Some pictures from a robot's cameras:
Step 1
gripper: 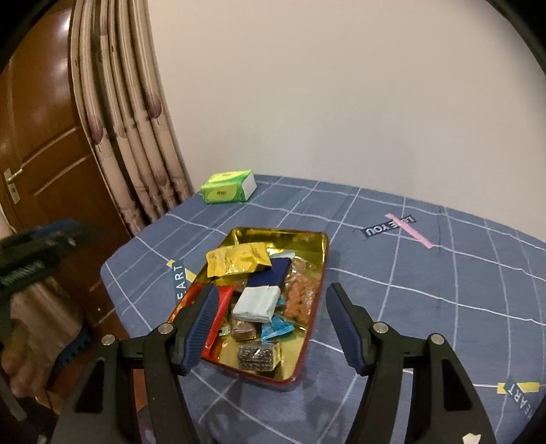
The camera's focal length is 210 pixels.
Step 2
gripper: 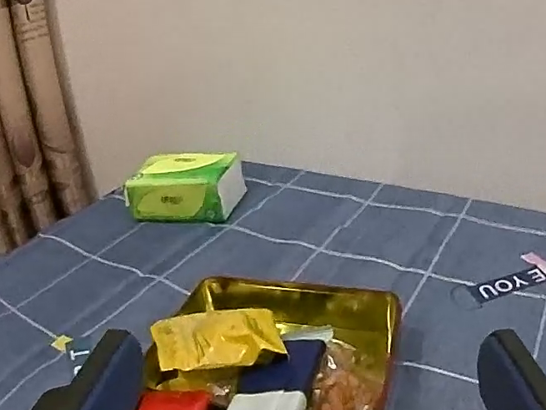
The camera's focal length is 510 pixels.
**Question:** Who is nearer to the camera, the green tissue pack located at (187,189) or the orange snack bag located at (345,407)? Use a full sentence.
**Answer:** Measured from the camera, the closer of the green tissue pack located at (187,189) and the orange snack bag located at (345,407) is the orange snack bag.

